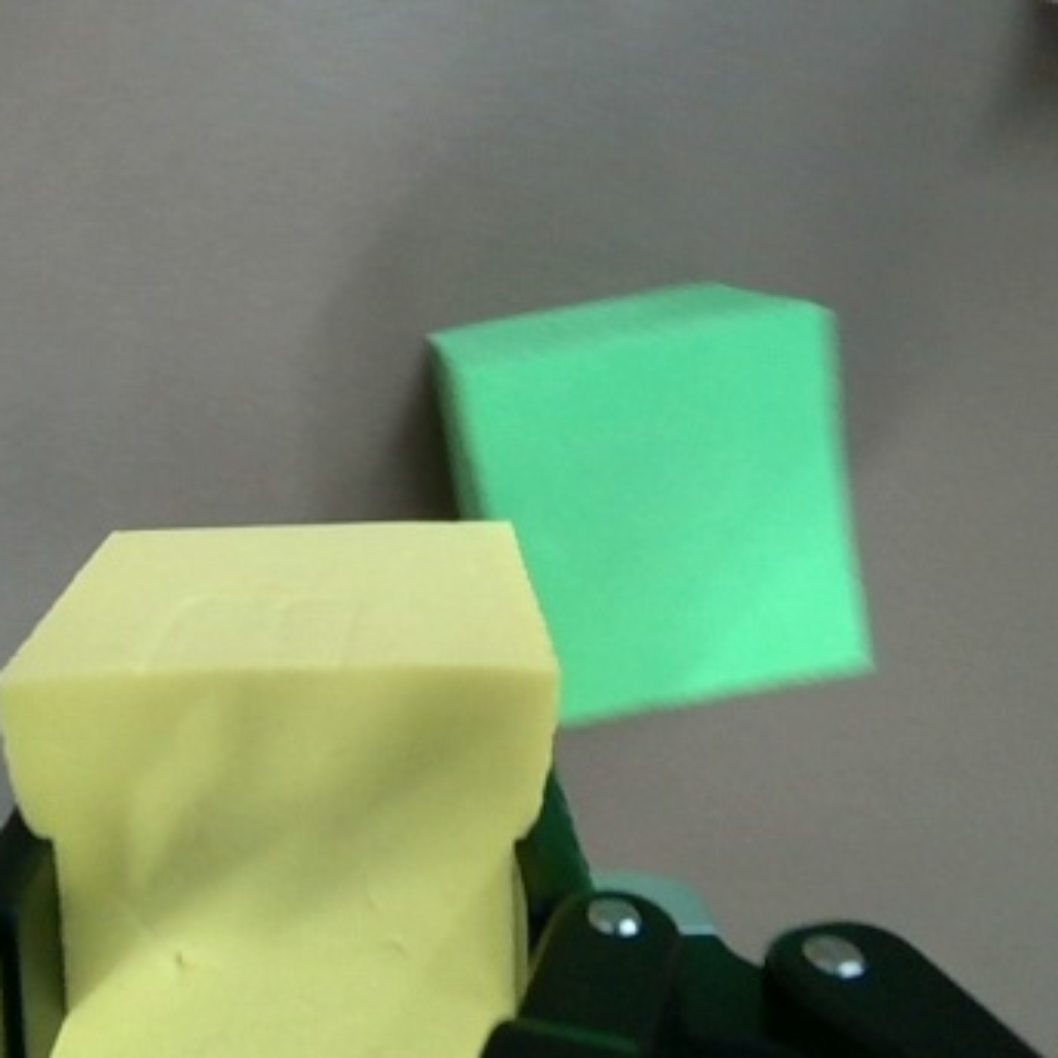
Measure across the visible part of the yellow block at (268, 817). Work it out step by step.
Actual size ≈ 5.6 cm
Opposite edges: (26, 817), (535, 817)
Apparent size = 535 − 26 = 509 px
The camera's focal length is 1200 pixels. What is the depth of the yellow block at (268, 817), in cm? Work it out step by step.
Distance = focal length × actual size ÷ apparent size = 1200 × 5.6 ÷ 509 = 13.2 cm
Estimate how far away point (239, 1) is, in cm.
23.7
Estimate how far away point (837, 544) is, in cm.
19.4
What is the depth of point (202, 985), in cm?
13.3
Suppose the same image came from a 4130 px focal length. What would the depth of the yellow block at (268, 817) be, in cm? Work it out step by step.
Distance = focal length × actual size ÷ apparent size = 4130 × 5.6 ÷ 509 = 45.4 cm
